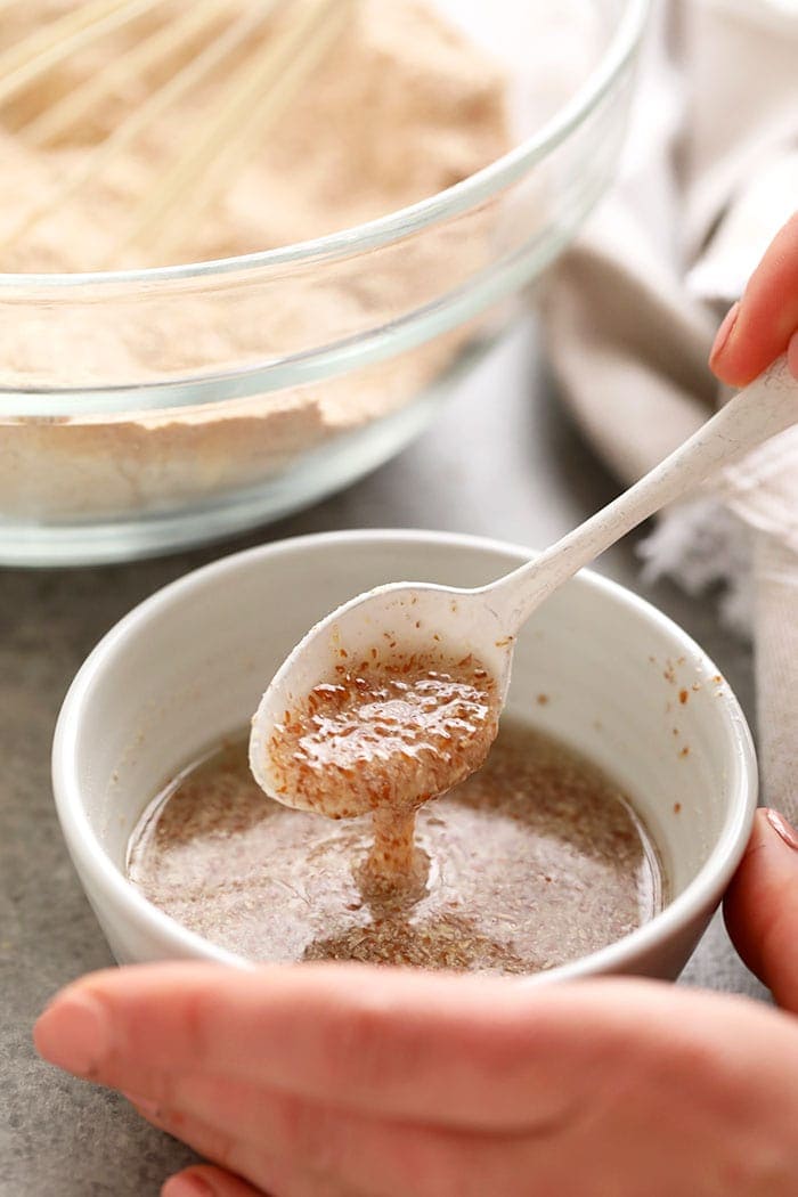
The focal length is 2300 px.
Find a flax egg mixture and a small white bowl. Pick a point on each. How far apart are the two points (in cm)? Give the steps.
Flax egg mixture: pixel (458, 866), depth ≈ 35.2 cm
Small white bowl: pixel (560, 661), depth ≈ 37.3 cm
Offset across the image ≈ 3.5 cm
Depth offset = 37.3 - 35.2 = 2.1 cm
Distance = √(offset across the image² + depth offset²) = √(3.5² + 2.1²) = 4.1 cm
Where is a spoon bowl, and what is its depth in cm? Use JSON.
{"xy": [376, 642], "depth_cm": 34.8}
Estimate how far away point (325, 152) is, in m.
0.43
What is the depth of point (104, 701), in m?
0.34
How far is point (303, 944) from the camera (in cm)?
33.5
